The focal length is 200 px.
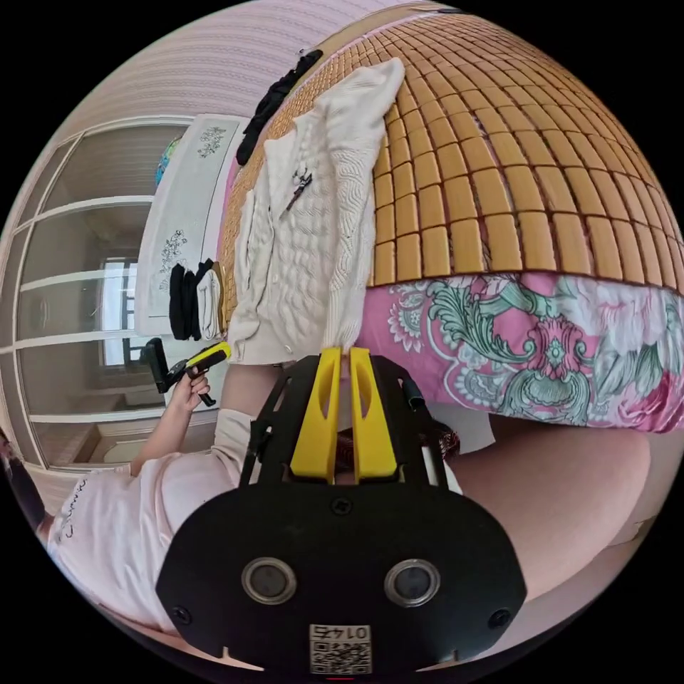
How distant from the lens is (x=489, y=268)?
9.4cm

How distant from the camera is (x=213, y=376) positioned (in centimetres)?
111.2

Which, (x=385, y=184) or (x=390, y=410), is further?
(x=385, y=184)

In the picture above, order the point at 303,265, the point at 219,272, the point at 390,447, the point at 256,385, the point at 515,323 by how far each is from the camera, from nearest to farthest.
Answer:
1. the point at 390,447
2. the point at 515,323
3. the point at 303,265
4. the point at 256,385
5. the point at 219,272

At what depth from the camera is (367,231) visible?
0.489 ft

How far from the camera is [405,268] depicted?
138 mm

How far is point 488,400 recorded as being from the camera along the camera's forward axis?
118 mm

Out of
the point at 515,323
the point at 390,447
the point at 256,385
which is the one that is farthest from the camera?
the point at 256,385

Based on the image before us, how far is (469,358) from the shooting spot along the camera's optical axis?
0.12 meters

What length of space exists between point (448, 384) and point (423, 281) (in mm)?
77

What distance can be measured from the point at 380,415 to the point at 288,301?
222 mm

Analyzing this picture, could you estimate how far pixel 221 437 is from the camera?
0.34m

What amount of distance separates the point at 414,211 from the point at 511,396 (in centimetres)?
15.0

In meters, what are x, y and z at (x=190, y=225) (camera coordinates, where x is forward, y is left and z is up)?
(0.806, 0.877, 0.715)

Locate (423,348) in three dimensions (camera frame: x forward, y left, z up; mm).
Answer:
(139, -59, 1)

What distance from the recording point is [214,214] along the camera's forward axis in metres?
0.86

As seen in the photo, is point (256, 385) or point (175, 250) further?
point (175, 250)

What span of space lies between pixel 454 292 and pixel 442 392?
7.5cm

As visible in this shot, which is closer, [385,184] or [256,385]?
[385,184]

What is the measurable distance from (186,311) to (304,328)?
27.55 inches

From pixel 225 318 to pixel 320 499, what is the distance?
0.79m

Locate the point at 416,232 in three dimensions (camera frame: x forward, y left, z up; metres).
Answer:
(0.128, -0.055, 0.088)

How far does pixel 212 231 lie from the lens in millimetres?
887
